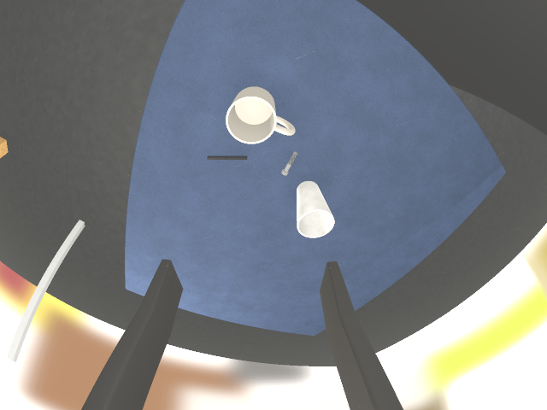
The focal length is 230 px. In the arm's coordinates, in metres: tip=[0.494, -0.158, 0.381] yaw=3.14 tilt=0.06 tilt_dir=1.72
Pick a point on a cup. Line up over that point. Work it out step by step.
Cup: at (312, 203)
Where the gripper would land: (261, 103)
Offset right in the image ≈ 0.086 m
Offset up in the image ≈ -0.151 m
Image right, in the arm's axes = (cos(yaw), sin(yaw)) = (cos(3.14), sin(3.14)) = (-1.000, 0.002)
Image up, in the arm's axes = (-sin(yaw), cos(yaw)) = (-0.002, -1.000)
Move = offset right × image right + offset up × image up = 0.086 × (-1.000, 0.002) + (-0.151) × (-0.002, -1.000) = (-0.086, 0.151) m
Target = tip + move = (0.494, -0.158) + (-0.086, 0.151) = (0.408, -0.007) m
Length of the move = √((-0.086)² + 0.151²) = 0.174 m
Lined up before the move (within 0.02 m)? 0.174 ≥ 0.02, so no
